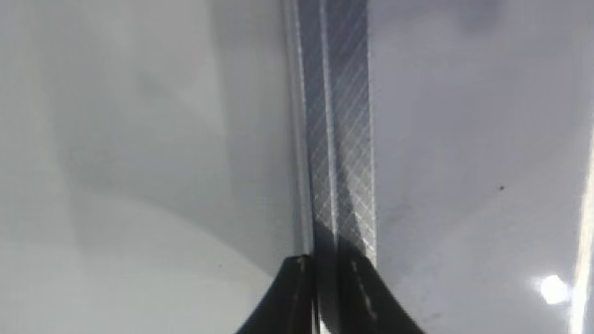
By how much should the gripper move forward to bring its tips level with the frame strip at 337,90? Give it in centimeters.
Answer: Something like 1.5 cm.
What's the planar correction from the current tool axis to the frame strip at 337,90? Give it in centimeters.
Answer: The gripper should go 0.2 cm right and 5.1 cm up.
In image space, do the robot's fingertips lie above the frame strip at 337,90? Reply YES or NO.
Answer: NO.
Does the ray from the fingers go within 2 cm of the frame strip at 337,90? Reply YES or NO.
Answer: NO
